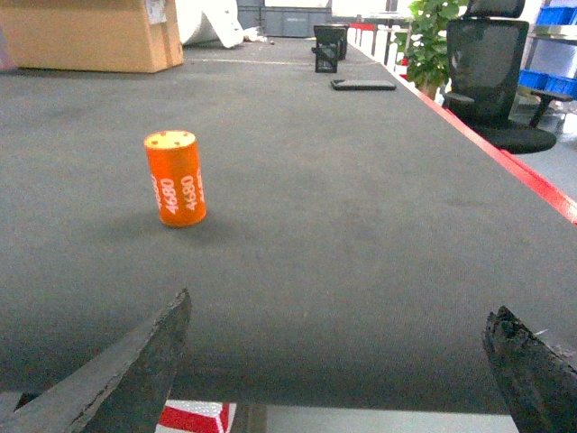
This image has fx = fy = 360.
Not the pixel distance, the real one: how far is point [145, 272] from point [536, 268]? [m]
Roughly 0.33 m in a straight line.
Not the pixel distance, the real one: how far is point [149, 307] from point [444, 408]? [m]
Roughly 0.23 m in a straight line.
Not the pixel distance, the real one: how far is point [550, 293] from point [141, 126]? [m]
Roughly 0.64 m in a straight line.
Which object has the greater depth, point [141, 126] or point [550, 293]?
Point [141, 126] lies farther out.
